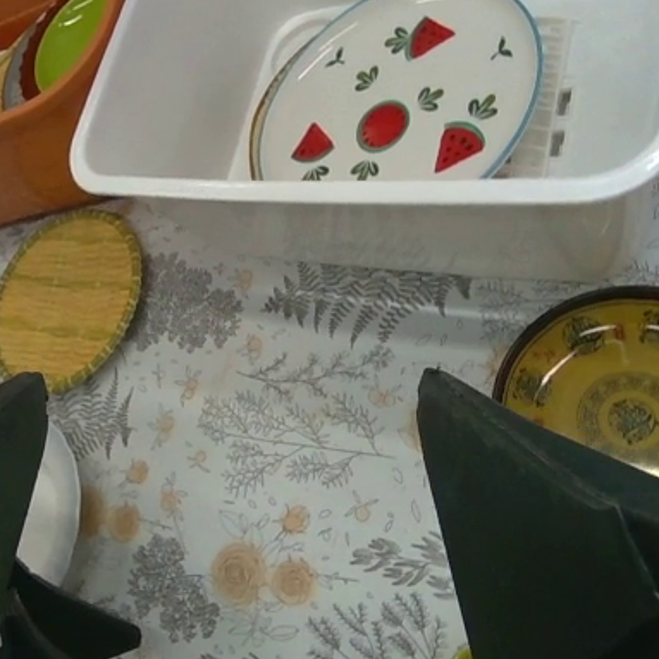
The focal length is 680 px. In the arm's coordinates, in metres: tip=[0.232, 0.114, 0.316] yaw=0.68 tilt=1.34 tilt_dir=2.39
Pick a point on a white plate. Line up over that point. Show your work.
White plate: pixel (418, 85)
Going straight down, the gripper lands at: (496, 522)
Offset right in the image ~ 0.002 m
Offset up in the image ~ 0.280 m
Image right, in the arm's axes = (cos(yaw), sin(yaw)) = (cos(0.68), sin(0.68)) = (0.778, 0.629)
Image up, in the arm's axes = (-sin(yaw), cos(yaw)) = (-0.629, 0.778)
Move = offset right * image right + offset up * image up = 0.002 * (0.778, 0.629) + 0.280 * (-0.629, 0.778) = (-0.175, 0.219) m
New position = tip + move = (0.232, 0.114) + (-0.175, 0.219) = (0.057, 0.333) m
Length of the move = sqrt((-0.175)**2 + 0.219**2) = 0.280 m
Lined up before moving (within 0.02 m)? 0.280 >= 0.02, so no
